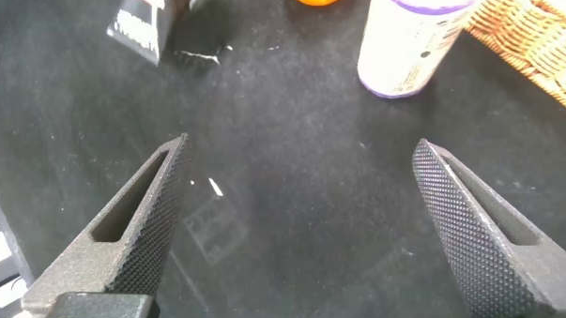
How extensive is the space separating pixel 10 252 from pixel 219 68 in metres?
0.278

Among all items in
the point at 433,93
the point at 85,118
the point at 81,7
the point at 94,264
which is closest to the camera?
the point at 94,264

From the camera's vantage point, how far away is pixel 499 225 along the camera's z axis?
8.9cm

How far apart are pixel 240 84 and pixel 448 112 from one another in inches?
7.48

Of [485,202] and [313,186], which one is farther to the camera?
[313,186]

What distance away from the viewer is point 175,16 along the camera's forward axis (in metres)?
0.286

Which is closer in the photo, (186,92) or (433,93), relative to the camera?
(433,93)

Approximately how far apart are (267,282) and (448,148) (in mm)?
187

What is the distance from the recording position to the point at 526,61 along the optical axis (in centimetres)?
25.3

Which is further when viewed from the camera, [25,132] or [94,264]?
[25,132]

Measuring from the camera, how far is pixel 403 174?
0.255 metres

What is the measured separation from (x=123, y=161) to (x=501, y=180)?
0.336 metres

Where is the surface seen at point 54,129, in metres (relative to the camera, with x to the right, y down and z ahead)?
(-0.243, -0.031, 0.320)

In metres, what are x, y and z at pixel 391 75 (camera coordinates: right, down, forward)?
(0.085, -0.065, 0.239)

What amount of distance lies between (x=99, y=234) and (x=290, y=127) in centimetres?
21.3

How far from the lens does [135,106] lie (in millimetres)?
311

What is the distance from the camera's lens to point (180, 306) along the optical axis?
0.830ft

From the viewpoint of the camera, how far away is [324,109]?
0.918 feet

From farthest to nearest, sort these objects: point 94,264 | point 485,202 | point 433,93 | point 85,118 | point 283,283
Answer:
point 85,118 > point 433,93 > point 283,283 > point 485,202 > point 94,264

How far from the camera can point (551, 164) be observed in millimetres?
240

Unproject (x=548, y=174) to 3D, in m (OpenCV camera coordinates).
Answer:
(0.208, 0.012, 0.238)

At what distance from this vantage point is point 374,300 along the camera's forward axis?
0.232 m

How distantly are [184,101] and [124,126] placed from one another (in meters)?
0.067
